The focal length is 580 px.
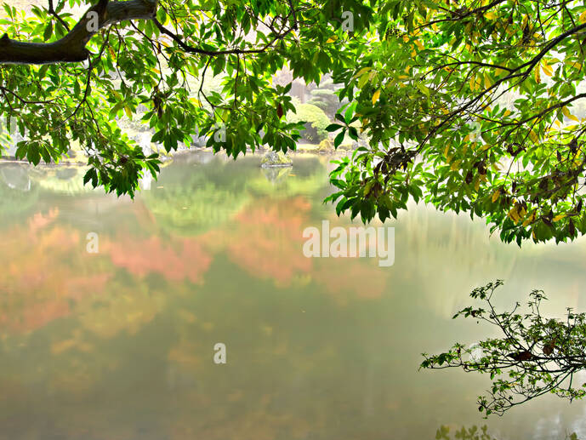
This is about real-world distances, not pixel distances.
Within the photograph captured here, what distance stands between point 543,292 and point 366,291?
3.37 metres

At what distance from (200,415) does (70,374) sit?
2147 mm

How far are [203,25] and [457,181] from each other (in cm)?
287

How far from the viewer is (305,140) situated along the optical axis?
46329mm

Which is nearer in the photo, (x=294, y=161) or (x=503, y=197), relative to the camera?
(x=503, y=197)

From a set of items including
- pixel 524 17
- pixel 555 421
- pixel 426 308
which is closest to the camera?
pixel 524 17

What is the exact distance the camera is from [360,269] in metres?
12.4

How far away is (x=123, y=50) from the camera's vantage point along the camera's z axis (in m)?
5.82

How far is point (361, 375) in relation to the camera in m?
7.51

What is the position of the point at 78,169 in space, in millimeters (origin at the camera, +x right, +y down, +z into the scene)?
(-11278, -2516, 32422)

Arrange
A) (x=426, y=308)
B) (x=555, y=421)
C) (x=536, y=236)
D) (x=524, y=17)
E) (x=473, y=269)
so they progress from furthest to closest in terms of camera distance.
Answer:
(x=473, y=269) → (x=426, y=308) → (x=555, y=421) → (x=524, y=17) → (x=536, y=236)

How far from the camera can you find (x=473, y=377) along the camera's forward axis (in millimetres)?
7287

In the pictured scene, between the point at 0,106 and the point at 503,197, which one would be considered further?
the point at 0,106

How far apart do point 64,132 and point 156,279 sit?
6.31 meters

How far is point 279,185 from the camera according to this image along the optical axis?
26.3m

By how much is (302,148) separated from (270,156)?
7.92m

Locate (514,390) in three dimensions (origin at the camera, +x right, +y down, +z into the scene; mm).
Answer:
(2765, 2123, 6778)

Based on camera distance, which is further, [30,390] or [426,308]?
[426,308]

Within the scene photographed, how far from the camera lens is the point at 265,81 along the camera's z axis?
5288mm

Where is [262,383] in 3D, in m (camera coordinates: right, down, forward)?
(-0.39, 2.15, 7.42)

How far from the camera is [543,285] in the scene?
1097 centimetres

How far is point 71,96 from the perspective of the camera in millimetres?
6694

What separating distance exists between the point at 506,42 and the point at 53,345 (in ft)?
24.1
